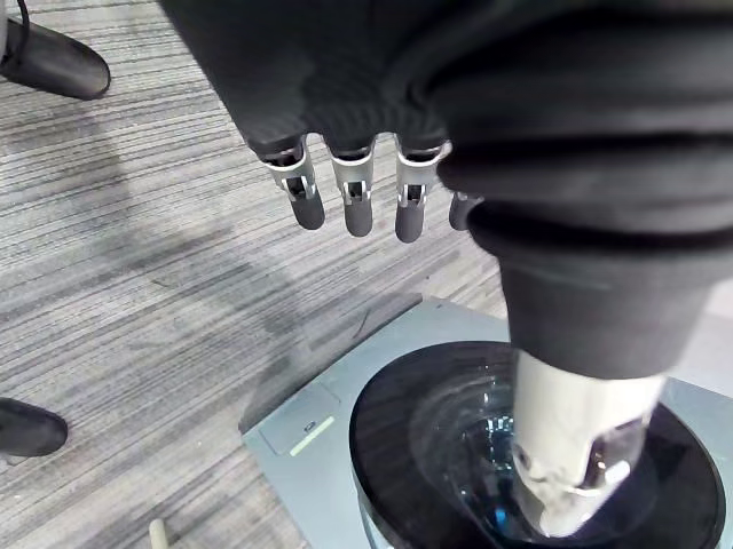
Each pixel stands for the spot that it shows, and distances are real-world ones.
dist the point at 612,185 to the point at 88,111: 58.3 centimetres.
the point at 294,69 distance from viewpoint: 6.8 centimetres.
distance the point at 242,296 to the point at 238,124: 56.3 centimetres.
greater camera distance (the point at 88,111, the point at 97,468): The point at 97,468.
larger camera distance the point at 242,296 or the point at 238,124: The point at 242,296.
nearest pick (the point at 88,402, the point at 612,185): The point at 612,185.
